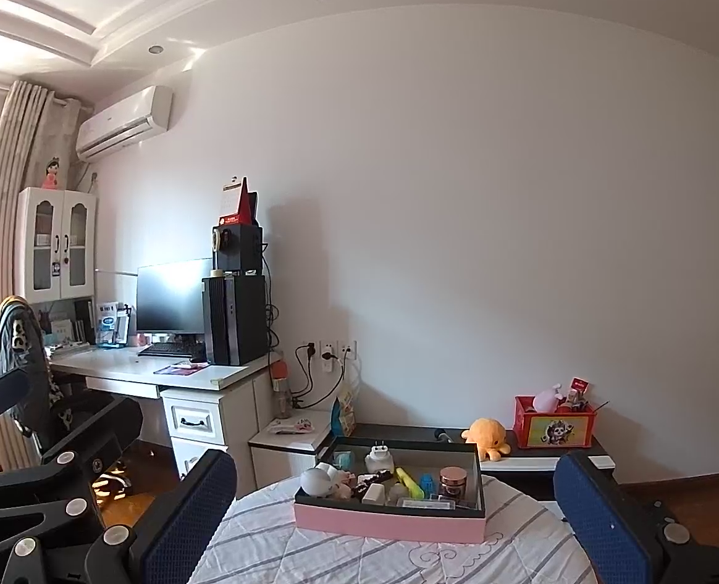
> From where the camera stands, is the white ball near (x=313, y=482) or point (x=285, y=392) closer?
white ball near (x=313, y=482)
> What's the spatial distance between the pink box near (x=388, y=525) and the white ball near (x=313, y=482)? Use m. Digits only.
0.13
> How far is point (x=477, y=322) beyond the pink box near (x=388, y=525) as seen from the camera? Use m. Digits only.
1.15
> Which of point (x=96, y=289) and point (x=297, y=501) is the camera farther from?
point (x=96, y=289)
> Distance from point (x=477, y=322) to point (x=343, y=199)? Use m. Digits only.
0.83
